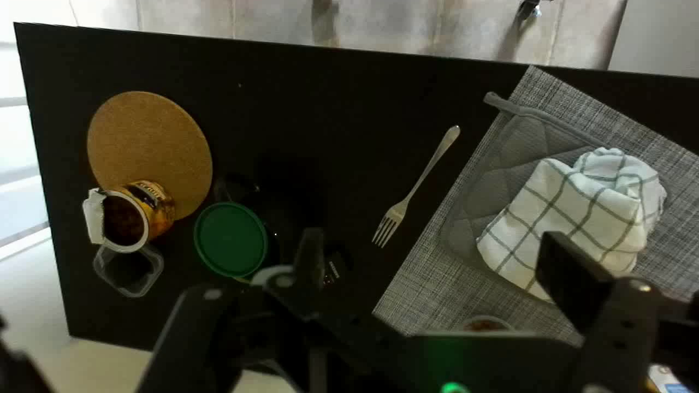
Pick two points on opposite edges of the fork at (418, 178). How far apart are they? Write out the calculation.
Actual span ≈ 18.7 cm
Edges: (375, 244), (455, 125)
Span in pixels = √((455 − 375)² + (244 − 125)²) = 143 px
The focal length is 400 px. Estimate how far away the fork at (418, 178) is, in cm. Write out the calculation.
Distance from the camera = focal length × actual span ÷ span in pixels = 400 × 18.7 ÷ 143 = 52.3 cm
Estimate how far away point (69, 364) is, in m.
0.660
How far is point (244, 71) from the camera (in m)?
0.500
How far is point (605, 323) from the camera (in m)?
0.091
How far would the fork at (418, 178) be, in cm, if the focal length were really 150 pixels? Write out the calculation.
Distance from the camera = focal length × actual span ÷ span in pixels = 150 × 18.7 ÷ 143 = 19.6 cm
